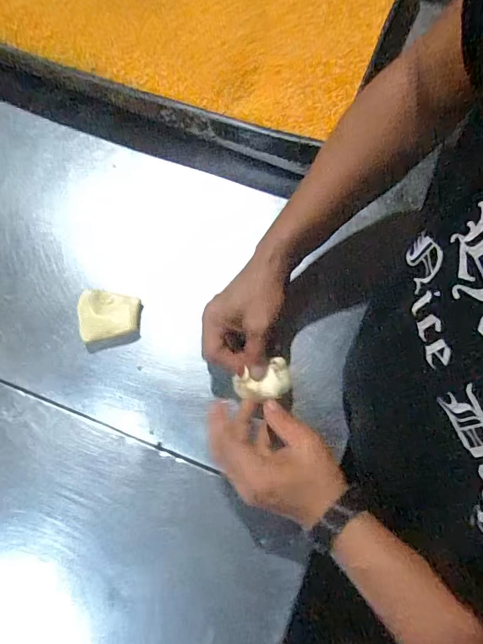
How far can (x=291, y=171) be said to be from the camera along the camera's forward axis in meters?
0.506

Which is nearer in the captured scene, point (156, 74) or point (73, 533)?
point (73, 533)

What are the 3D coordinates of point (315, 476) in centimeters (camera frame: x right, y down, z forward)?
(5.9, 12.2, 34.1)

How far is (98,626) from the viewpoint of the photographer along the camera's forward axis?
402 millimetres

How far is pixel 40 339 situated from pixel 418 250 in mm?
388

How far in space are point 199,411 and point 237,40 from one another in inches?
18.45

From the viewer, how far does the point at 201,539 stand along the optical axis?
0.423 metres

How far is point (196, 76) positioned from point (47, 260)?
28.9 centimetres

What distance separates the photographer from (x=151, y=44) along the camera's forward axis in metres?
0.545

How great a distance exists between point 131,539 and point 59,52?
583mm

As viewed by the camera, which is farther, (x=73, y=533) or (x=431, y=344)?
(x=73, y=533)

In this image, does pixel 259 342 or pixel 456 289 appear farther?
pixel 259 342

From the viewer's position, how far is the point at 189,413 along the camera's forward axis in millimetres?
451

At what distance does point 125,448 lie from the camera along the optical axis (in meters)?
0.443

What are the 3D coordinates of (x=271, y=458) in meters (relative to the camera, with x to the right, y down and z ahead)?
(0.024, 0.110, 0.347)

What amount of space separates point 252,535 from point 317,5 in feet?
2.139

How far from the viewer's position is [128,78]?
1.758 feet

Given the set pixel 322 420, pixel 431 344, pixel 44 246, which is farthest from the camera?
pixel 44 246

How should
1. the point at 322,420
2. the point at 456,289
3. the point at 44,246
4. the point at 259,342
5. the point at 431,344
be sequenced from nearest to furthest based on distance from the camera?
the point at 456,289
the point at 431,344
the point at 259,342
the point at 322,420
the point at 44,246

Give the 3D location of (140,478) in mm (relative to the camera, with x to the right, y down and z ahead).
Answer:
(-101, 157, 433)

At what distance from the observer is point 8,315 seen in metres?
0.475

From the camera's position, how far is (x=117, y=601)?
0.409 m

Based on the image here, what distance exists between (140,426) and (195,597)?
17.0 centimetres
